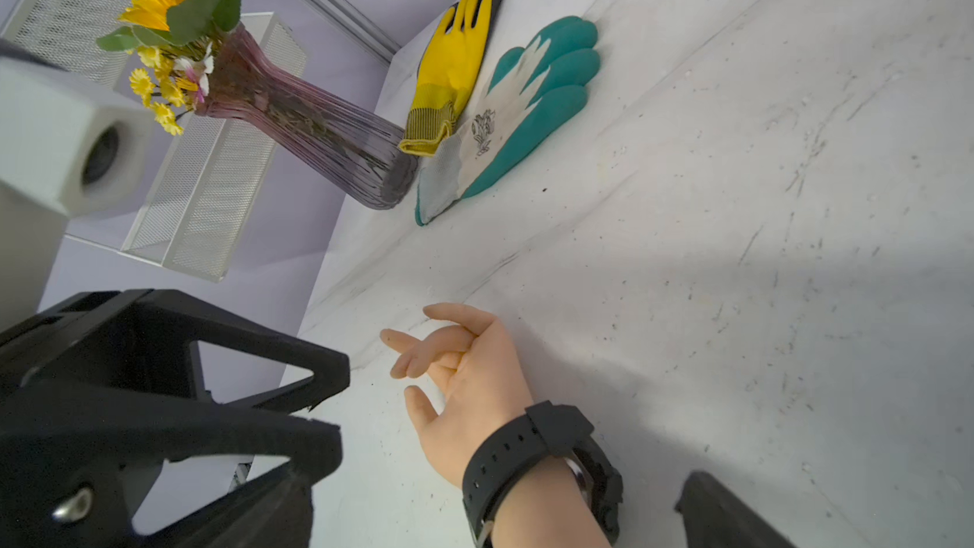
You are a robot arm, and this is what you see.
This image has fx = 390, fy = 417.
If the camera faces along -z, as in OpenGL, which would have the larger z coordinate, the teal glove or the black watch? The black watch
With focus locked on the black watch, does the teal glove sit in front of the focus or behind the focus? Behind the focus
